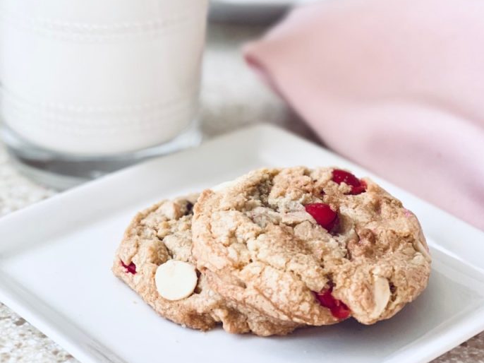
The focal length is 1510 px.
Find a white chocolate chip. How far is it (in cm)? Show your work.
Location: (176, 280)
Edges: (156, 285), (197, 275)
Size in the image = sqrt((197 - 156)**2 + (285 - 275)**2) = 42 px
Real size ~ 1.2 cm
Depth = focal length * real size / size in the image = 1510 * 1.2 / 42 = 43.1 cm
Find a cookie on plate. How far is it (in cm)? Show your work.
Location: (310, 245)
Edges: (192, 225), (429, 266)
Size in the image = sqrt((429 - 192)**2 + (266 - 225)**2) = 241 px
Real size ~ 6.8 cm
Depth = focal length * real size / size in the image = 1510 * 6.8 / 241 = 42.6 cm
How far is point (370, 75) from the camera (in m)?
0.573
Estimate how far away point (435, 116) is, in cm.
52.8
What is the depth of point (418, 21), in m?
0.567
